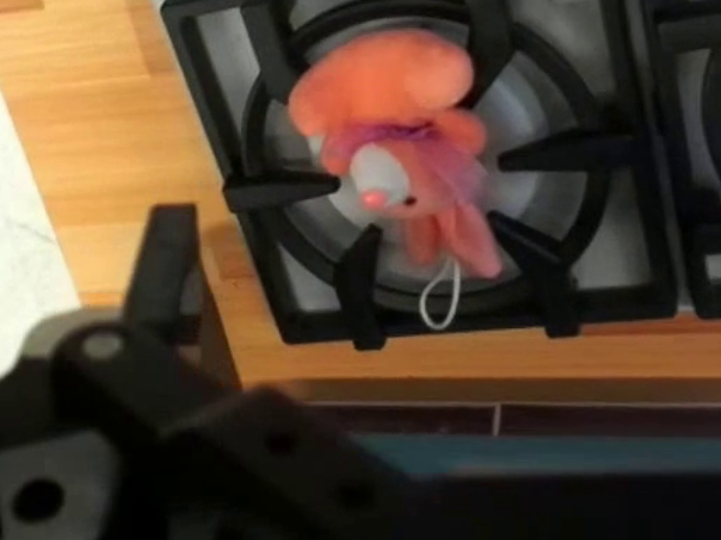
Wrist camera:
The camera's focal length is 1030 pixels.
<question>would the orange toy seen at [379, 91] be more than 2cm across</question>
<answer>yes</answer>
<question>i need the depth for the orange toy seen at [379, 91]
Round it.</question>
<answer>It's 29cm away.</answer>
